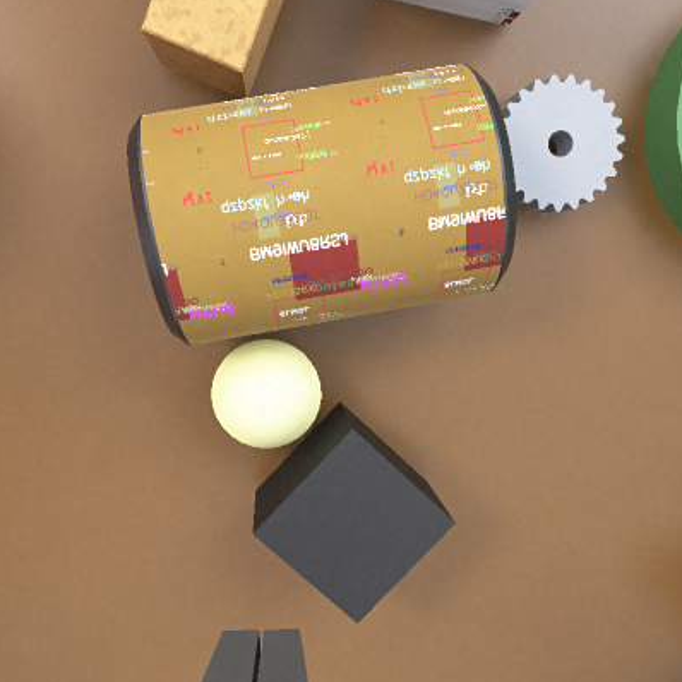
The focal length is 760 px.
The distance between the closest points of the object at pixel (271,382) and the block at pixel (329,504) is 0.2 inches.
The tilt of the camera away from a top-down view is 8 deg.
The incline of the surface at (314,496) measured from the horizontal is 0 deg.
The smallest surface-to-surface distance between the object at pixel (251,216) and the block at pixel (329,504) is 1.4 inches.
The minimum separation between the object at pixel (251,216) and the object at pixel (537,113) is 0.5 inches.
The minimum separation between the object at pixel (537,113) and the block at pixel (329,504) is 4.0 inches.
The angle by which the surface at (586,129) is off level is 0 deg.
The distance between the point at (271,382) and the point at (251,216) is 2.5 inches.
